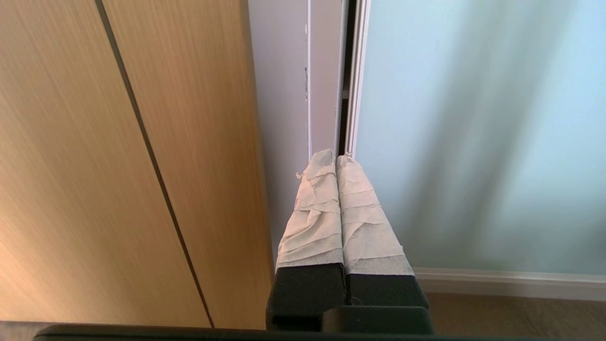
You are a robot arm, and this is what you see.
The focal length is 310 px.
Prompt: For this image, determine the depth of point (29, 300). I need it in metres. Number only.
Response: 0.656

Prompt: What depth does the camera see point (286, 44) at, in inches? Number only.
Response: 18.3

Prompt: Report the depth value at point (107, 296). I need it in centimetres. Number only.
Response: 63.3

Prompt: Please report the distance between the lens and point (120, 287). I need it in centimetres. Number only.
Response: 61.3

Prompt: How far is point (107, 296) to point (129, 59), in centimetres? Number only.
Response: 51.9

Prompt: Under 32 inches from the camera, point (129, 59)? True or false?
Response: True

